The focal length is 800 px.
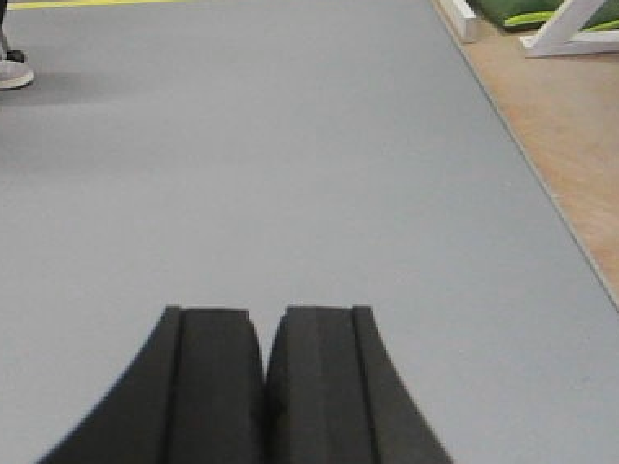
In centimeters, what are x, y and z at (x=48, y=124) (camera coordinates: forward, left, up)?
(202.5, 67.3, 27.5)

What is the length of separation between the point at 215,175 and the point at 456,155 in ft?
1.820

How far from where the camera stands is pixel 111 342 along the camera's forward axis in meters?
1.385

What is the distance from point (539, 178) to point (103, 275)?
0.938m

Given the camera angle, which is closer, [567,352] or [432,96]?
[567,352]

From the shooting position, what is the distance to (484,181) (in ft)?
5.791

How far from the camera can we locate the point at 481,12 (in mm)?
2481

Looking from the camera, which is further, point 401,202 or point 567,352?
point 401,202

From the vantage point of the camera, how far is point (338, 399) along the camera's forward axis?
0.375 feet

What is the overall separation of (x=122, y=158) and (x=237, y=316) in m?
1.789

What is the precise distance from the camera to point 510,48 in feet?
7.492

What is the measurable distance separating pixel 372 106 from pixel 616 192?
636 millimetres

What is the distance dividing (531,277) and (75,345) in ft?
2.692

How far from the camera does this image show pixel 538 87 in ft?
6.864

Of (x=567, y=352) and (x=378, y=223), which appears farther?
(x=378, y=223)

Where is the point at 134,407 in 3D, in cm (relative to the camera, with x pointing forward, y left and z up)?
(11.1, 2.4, -2.4)

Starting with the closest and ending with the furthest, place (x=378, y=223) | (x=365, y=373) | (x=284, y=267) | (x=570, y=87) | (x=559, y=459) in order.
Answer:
(x=365, y=373), (x=559, y=459), (x=284, y=267), (x=378, y=223), (x=570, y=87)

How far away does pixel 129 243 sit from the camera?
5.296 ft

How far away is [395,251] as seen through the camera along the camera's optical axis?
1573mm

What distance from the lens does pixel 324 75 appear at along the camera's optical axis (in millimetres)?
2208

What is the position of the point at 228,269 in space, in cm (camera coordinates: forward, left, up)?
(154.1, 15.5, -7.1)

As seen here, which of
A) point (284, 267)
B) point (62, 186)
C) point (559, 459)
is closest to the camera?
point (559, 459)

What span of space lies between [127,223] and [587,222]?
925mm
